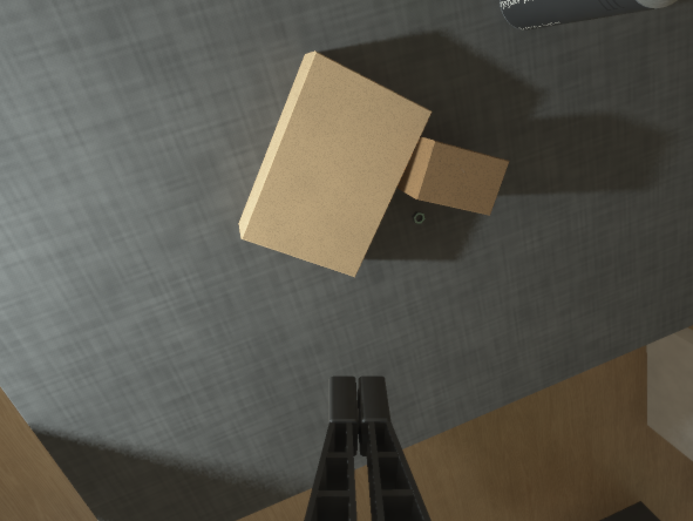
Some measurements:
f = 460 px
**i need the depth for the box near (332,166)**
Around 13 inches.

**At what distance from the camera does point (636,377) appear?**
Around 68 inches.

**Quick check: how far is the nut near (414,217) from the box near (332,166)?**
Around 4 inches.

**how far away is the nut near (414,217) from the camera in this shot**
Around 16 inches.

